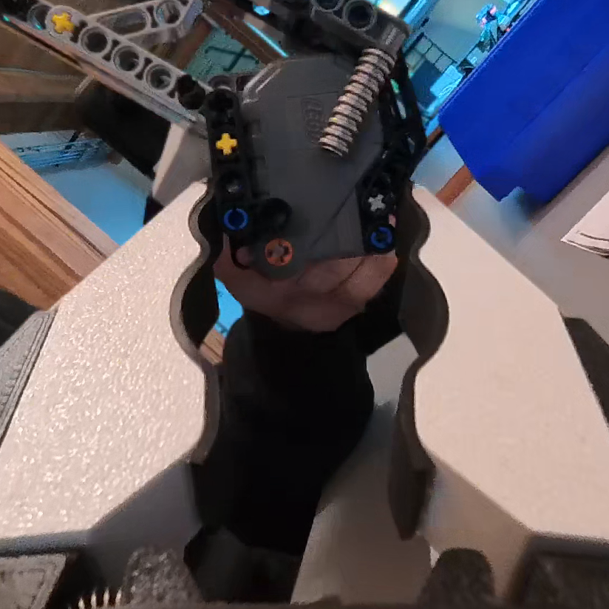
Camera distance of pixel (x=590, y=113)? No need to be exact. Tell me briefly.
It's roughly 40 centimetres from the lens.
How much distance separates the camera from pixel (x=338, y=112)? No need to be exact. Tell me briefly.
Around 13 centimetres.
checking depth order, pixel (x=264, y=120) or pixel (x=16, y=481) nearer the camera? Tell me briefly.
Pixel (x=16, y=481), I think.
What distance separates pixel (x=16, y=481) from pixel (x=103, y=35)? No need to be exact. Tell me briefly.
About 12 centimetres, straight-line.
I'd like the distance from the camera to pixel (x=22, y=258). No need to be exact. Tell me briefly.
Close to 94 centimetres.
